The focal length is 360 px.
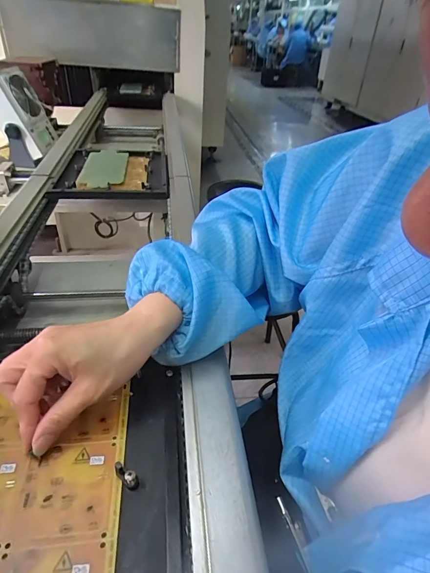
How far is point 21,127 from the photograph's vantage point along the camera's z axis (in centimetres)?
99.7

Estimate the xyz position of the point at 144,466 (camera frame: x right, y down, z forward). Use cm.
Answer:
(-5.7, 14.5, 28.7)

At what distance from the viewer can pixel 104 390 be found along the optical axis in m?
0.281

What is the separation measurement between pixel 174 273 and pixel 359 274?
0.513 feet

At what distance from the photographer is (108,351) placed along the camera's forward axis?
279 mm

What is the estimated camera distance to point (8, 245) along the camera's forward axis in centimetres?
52.9

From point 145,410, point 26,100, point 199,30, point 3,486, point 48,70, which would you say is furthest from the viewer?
point 199,30

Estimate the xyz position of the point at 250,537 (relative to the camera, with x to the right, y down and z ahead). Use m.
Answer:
(0.024, 0.168, 0.238)

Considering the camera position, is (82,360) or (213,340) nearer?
(82,360)

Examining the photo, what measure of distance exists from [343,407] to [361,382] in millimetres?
22

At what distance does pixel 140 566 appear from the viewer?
0.760 feet

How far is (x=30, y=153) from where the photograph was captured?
1078 millimetres

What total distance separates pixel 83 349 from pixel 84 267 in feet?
1.438

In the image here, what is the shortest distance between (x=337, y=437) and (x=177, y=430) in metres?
0.137

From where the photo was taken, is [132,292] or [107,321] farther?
[132,292]

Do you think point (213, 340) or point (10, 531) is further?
point (213, 340)

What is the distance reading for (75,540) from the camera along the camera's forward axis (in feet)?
0.782

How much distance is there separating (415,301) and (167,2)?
6.418ft

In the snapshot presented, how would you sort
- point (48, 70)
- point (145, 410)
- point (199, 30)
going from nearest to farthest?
point (145, 410), point (48, 70), point (199, 30)

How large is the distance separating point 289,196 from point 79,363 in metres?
0.235

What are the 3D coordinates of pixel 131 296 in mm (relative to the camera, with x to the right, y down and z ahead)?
(-83, 10, 354)

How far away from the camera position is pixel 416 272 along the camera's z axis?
8.56 inches

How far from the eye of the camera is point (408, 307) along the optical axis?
22.3cm
